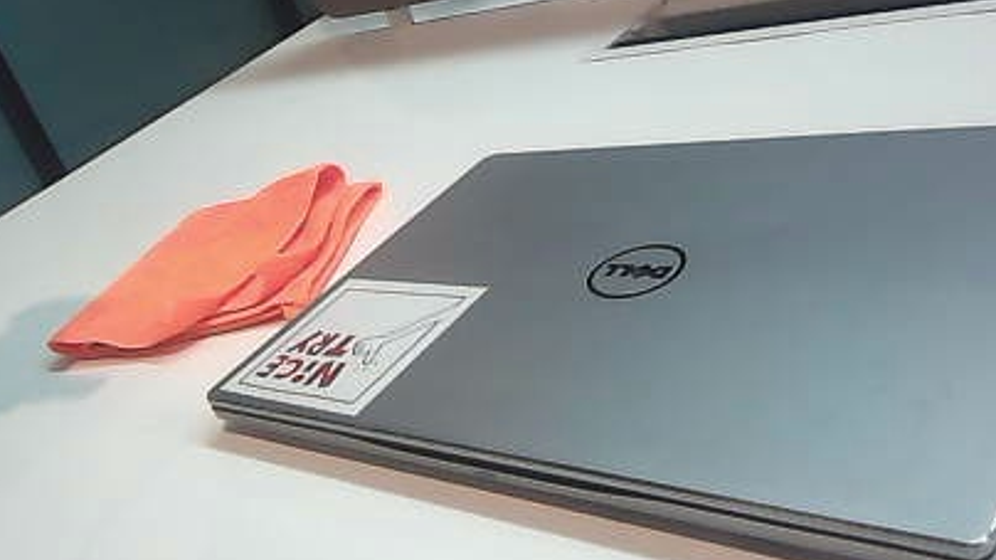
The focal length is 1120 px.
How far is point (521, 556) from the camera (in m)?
0.355
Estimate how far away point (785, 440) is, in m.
0.328
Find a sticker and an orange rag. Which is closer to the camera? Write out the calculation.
Sticker: pixel (343, 351), depth: about 48.2 cm
Orange rag: pixel (245, 262), depth: about 64.5 cm
Depths: 48.2 < 64.5
Closer: sticker
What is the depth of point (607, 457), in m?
0.351
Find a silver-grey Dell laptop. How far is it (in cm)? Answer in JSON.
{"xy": [800, 344], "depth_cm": 36.4}
